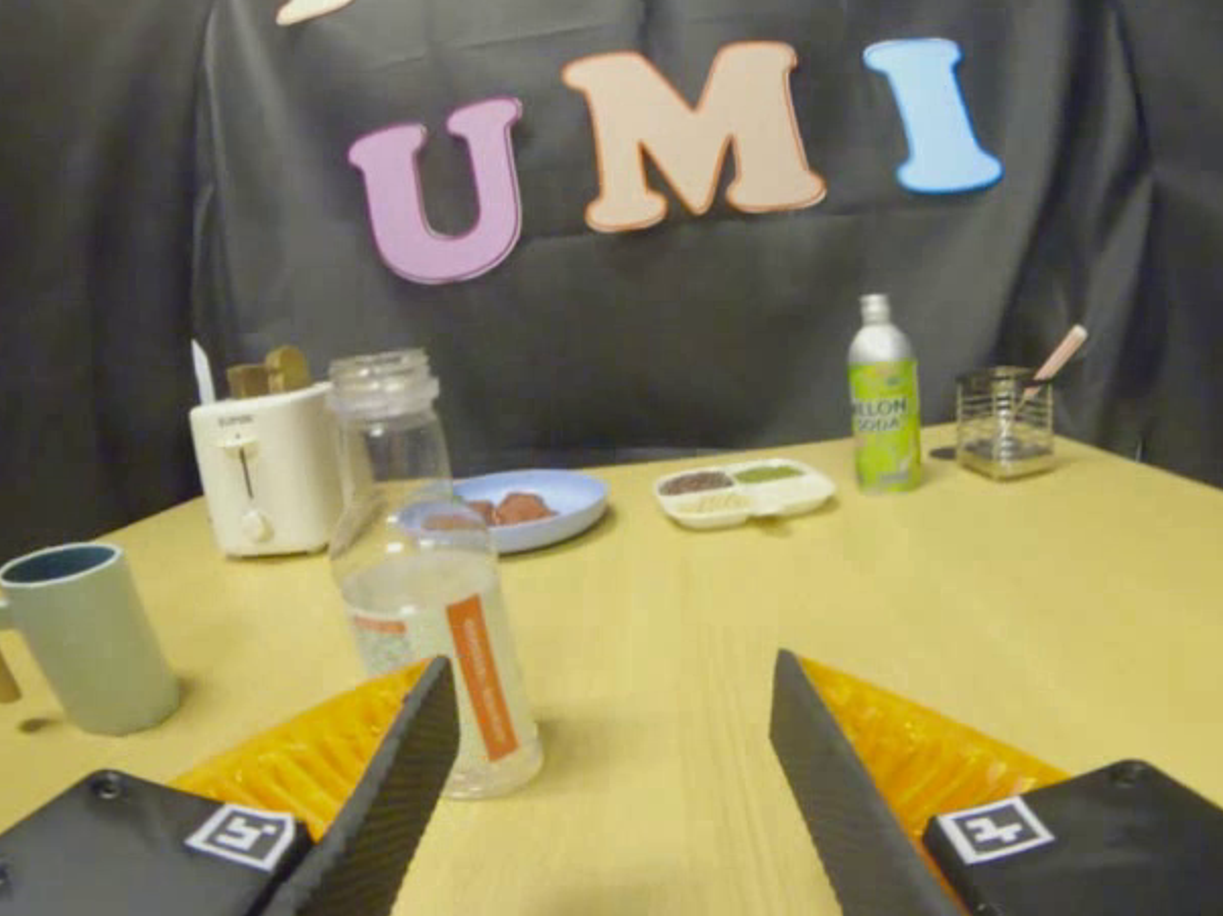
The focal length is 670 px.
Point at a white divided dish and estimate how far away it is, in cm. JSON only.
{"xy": [744, 490], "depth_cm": 59.6}
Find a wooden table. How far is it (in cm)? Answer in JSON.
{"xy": [1104, 606], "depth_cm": 29.3}
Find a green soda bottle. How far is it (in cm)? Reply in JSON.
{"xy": [882, 397], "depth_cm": 54.1}
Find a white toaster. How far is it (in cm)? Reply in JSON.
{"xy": [265, 468], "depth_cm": 53.7}
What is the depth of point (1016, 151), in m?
0.78
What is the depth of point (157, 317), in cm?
90.0
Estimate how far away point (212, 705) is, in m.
0.28
